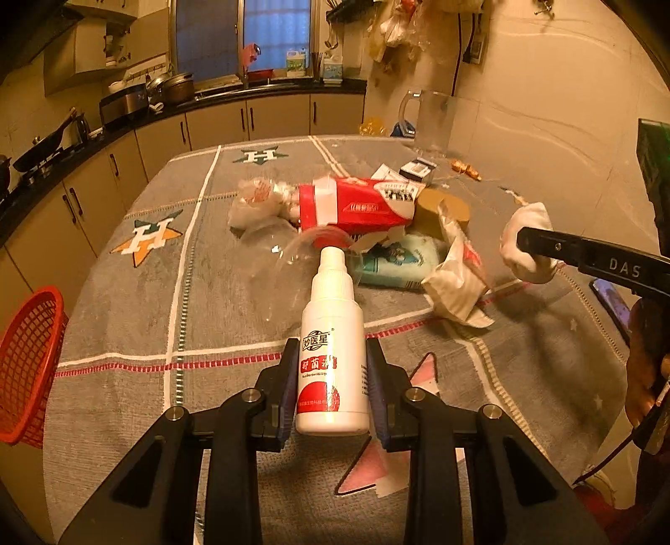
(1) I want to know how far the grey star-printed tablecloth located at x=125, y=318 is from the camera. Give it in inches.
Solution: Approximately 6.4 in.
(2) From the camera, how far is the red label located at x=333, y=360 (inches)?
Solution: Estimated at 3.8 in.
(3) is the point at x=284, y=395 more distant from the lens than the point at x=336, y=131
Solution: No
